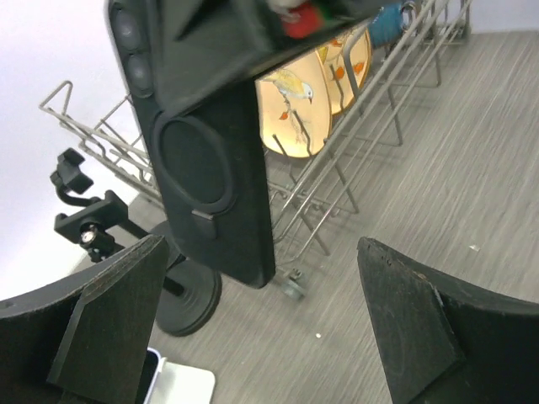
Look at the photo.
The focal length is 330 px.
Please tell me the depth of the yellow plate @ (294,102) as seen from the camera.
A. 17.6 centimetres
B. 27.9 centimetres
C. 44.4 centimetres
C
